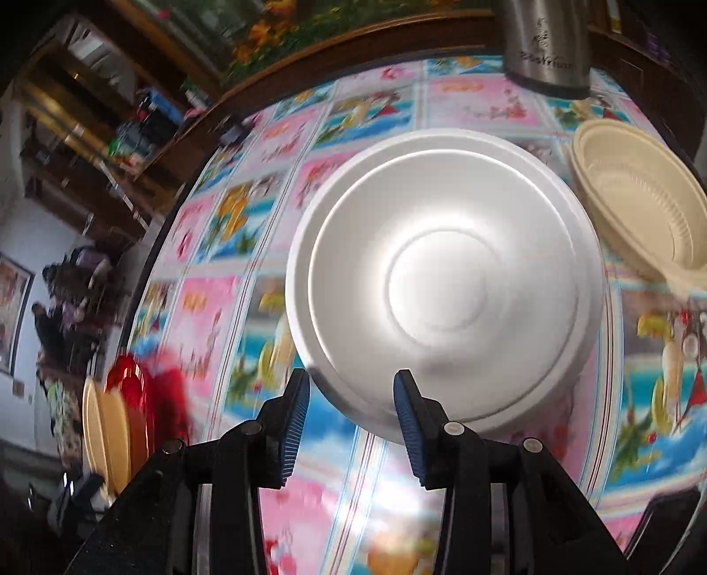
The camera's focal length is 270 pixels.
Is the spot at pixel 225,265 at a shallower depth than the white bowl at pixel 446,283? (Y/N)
N
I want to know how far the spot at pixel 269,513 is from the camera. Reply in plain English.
The range from the camera to the spot at pixel 269,513 is 157 millimeters.
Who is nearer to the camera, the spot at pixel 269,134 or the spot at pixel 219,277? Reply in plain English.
Between the spot at pixel 219,277 and the spot at pixel 269,134, the nearer to the camera turns out to be the spot at pixel 219,277.
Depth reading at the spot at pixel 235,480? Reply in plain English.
From the viewpoint of this photo, the spot at pixel 235,480 is 52 millimeters away.
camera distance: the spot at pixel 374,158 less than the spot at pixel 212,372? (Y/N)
Y
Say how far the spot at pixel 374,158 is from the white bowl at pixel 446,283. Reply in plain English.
Going straight from the spot at pixel 374,158 to the white bowl at pixel 446,283 covers 92 millimeters.
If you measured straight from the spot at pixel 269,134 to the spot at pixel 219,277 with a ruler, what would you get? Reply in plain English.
The spot at pixel 269,134 and the spot at pixel 219,277 are 279 millimeters apart.
